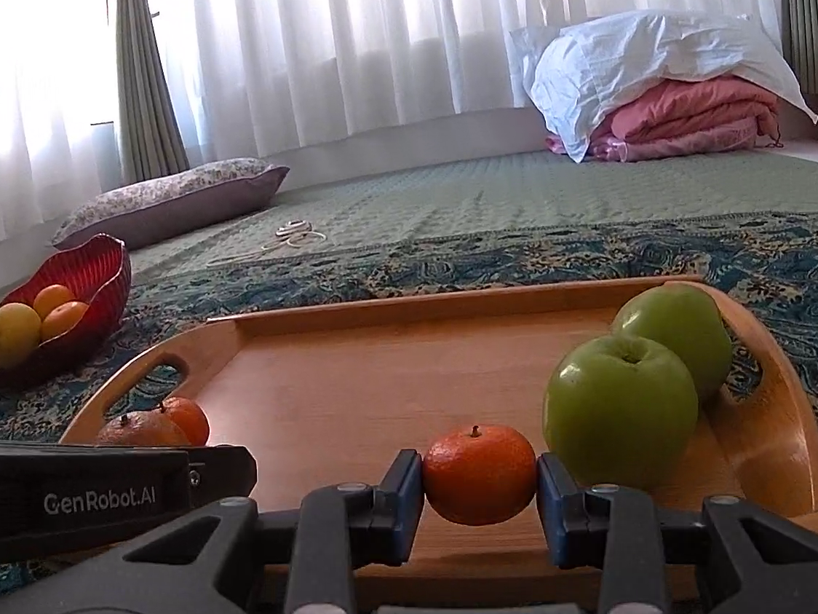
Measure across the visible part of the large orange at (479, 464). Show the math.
True size ≈ 2.6 cm
Edges: (479, 425), (479, 524)
Size in pixels = 524 − 425 = 99 px
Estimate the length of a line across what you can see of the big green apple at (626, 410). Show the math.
True size ≈ 5.5 cm
Edges: (543, 405), (697, 416)
Size in pixels = √((697 − 543)² + (416 − 405)²) = 154 px
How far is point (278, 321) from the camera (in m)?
0.393
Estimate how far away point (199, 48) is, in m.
1.457
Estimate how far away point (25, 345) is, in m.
0.394
